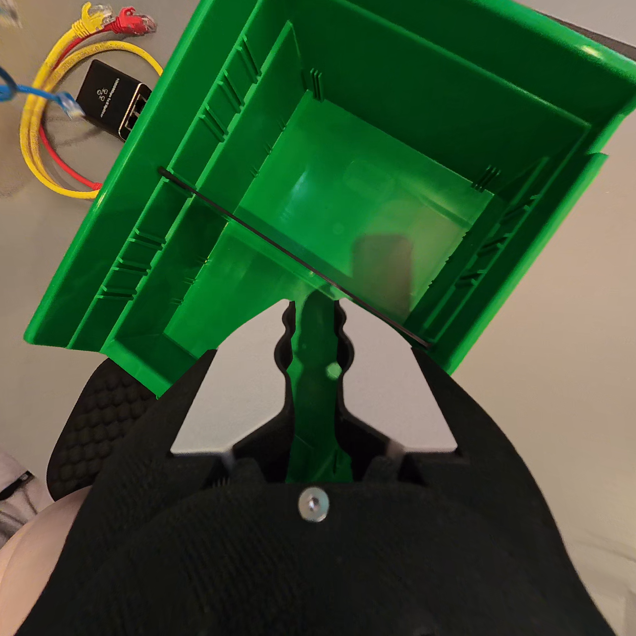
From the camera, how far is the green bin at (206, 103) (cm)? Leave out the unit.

16.9

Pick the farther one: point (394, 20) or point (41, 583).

point (41, 583)

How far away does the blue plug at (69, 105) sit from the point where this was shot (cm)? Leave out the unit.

24.8

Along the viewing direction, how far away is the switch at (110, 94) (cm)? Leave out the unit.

24.4

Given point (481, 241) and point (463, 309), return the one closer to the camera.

point (463, 309)

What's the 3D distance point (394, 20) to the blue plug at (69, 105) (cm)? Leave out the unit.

29.3

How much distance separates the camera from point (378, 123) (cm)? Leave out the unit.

21.8

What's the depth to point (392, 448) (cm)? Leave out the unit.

6.4

